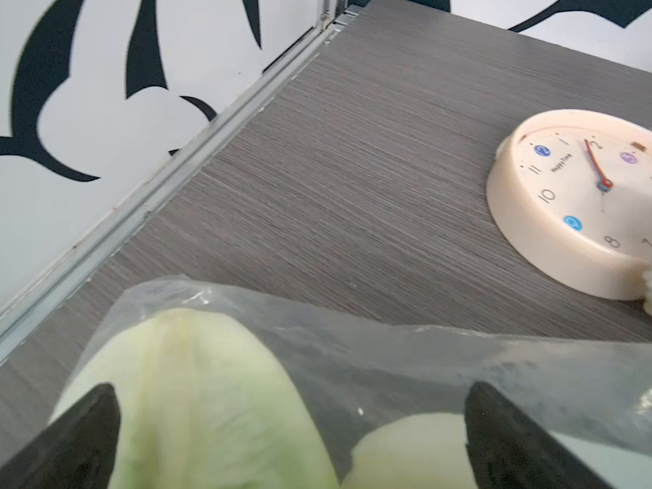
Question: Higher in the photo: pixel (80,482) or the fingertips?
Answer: the fingertips

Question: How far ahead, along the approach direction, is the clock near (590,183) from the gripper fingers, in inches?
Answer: 5.7

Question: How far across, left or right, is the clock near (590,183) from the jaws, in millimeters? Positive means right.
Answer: 193

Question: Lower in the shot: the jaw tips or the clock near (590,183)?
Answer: the jaw tips

